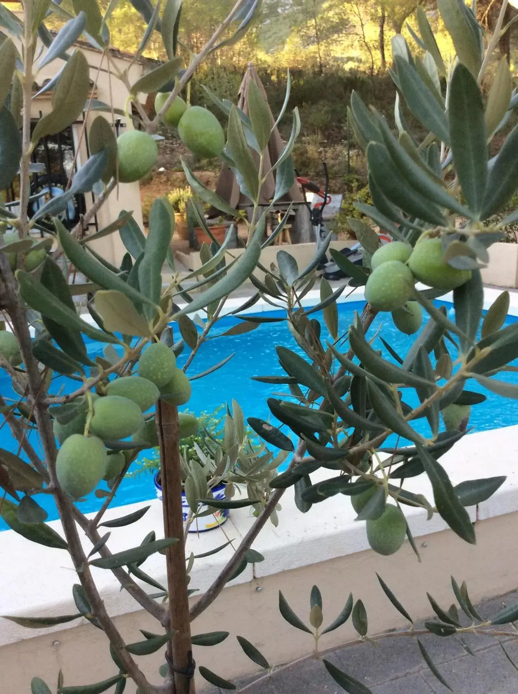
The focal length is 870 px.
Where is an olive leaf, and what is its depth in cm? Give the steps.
Pixel: (467, 136)
Endpoints: (460, 62), (475, 212)
Span in pixels = sqrt((475 - 460)**2 + (212 - 62)**2) = 151 px
Physical span ~ 6.3 cm
Distance from the camera = focal length * physical span / span in pixels = 870 * 6.3 / 151 = 36.3 cm
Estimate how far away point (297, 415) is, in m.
0.468
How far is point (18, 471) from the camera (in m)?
0.419
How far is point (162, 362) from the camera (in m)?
0.398
